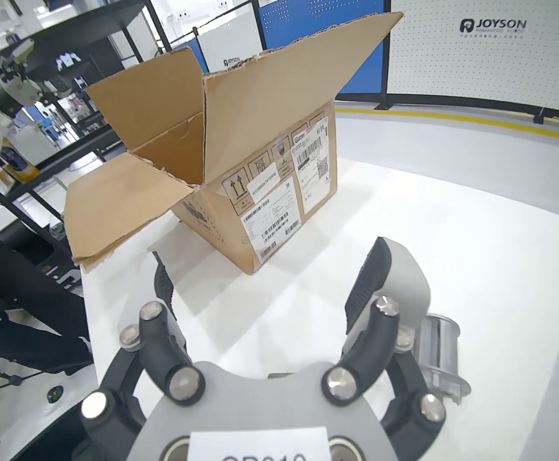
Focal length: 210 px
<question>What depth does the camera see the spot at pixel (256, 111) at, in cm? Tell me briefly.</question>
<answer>About 18 centimeters from the camera.</answer>
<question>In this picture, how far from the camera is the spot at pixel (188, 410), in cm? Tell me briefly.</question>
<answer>About 5 centimeters from the camera.</answer>
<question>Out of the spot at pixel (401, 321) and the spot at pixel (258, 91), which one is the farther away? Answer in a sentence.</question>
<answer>The spot at pixel (258, 91) is deeper.</answer>
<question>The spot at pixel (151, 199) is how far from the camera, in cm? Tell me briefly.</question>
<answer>Maybe 21 centimeters.</answer>
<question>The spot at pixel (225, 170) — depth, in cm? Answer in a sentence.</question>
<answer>It's about 21 centimeters away.</answer>
